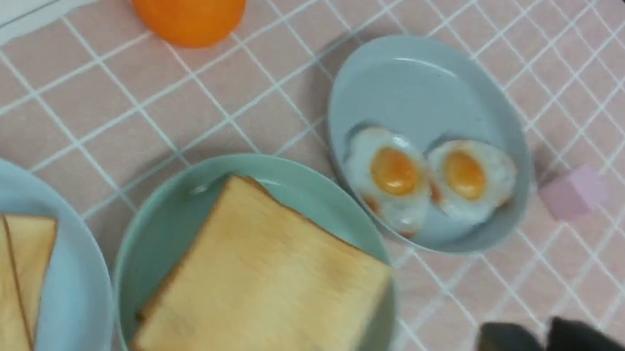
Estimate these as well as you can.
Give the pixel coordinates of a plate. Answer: [170, 216]
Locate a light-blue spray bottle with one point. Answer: I don't see any light-blue spray bottle in this image.
